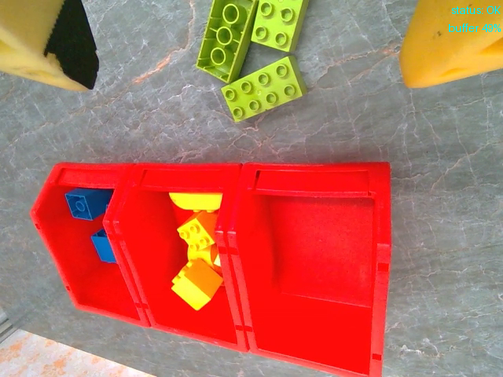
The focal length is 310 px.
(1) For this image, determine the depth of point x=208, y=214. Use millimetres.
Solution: Around 315 mm.
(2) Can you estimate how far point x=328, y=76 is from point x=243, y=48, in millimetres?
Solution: Just about 70 mm.
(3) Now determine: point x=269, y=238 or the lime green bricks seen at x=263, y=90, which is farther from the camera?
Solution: I'd go with point x=269, y=238.
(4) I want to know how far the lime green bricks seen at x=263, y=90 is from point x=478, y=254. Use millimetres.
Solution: I'd say 228 mm.
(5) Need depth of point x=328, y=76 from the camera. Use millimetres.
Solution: Roughly 244 mm.
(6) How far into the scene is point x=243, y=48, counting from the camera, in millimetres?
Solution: It's roughly 243 mm from the lens.
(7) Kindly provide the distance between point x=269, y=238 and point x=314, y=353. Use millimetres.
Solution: Around 112 mm.
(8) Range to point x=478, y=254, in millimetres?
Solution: It's roughly 261 mm from the lens.
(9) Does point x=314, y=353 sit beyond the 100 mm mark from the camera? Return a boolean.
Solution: true
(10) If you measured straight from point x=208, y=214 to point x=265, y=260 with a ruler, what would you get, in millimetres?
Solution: They're about 74 mm apart.
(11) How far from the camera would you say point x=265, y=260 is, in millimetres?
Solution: 307 mm or so.
